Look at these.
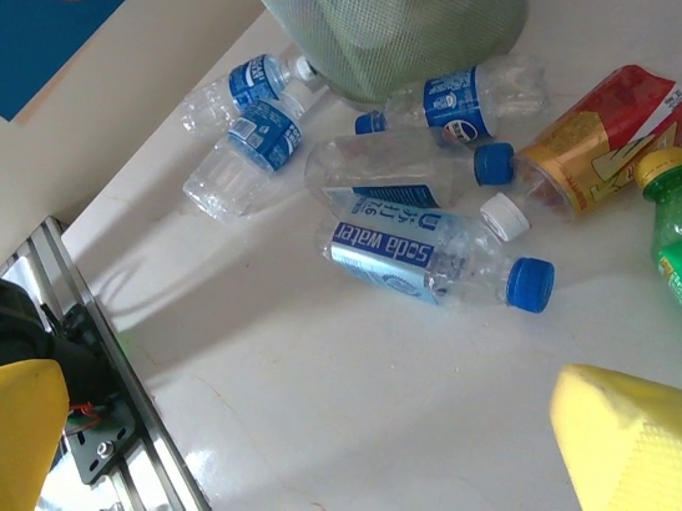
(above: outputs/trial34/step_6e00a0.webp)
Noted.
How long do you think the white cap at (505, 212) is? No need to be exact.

3 cm

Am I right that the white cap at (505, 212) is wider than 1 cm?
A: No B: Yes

B

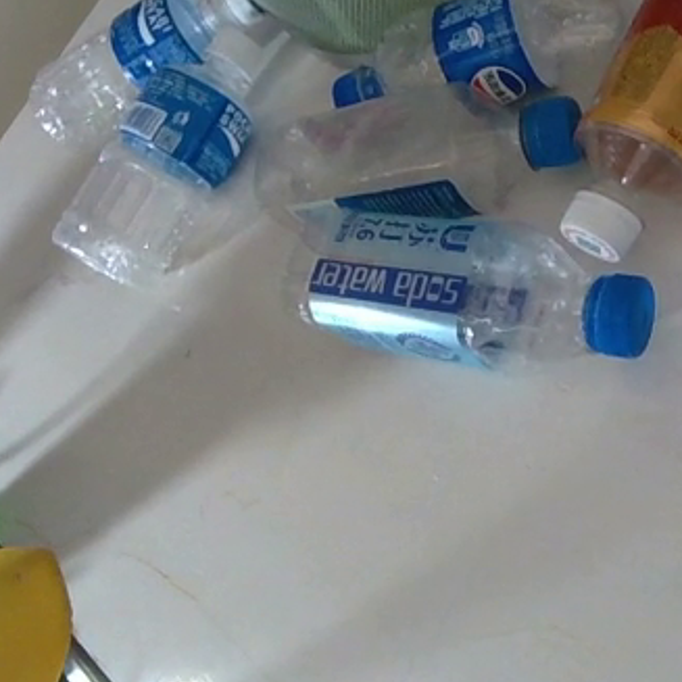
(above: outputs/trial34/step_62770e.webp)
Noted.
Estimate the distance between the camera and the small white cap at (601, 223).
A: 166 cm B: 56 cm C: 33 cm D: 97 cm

C

